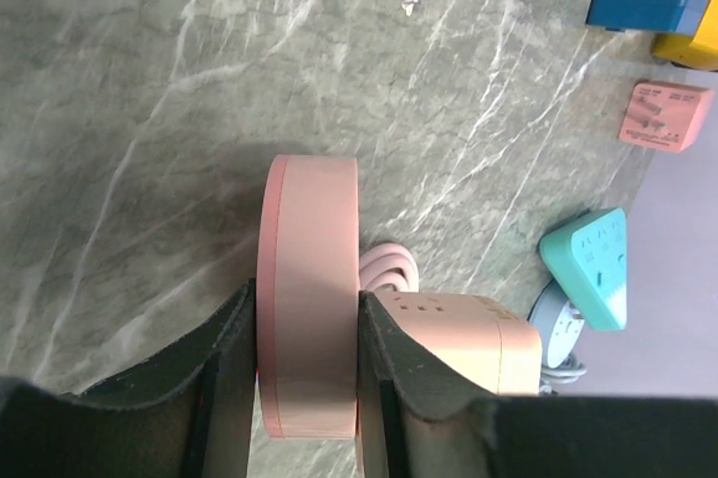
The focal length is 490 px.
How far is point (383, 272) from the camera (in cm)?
27.5
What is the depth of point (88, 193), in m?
0.153
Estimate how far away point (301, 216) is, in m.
0.135
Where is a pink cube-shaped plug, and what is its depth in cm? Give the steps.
Position in the image: (665, 114)
Endpoints: (659, 149), (673, 84)
Span in pixels = sqrt((673 - 659)^2 + (149 - 84)^2) = 66 px
True span: about 6.3 cm
Depth = focal length * true span / span in pixels = 490 * 6.3 / 66 = 46.8 cm
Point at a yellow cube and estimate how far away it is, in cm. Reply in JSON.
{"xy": [703, 51], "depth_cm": 44.1}
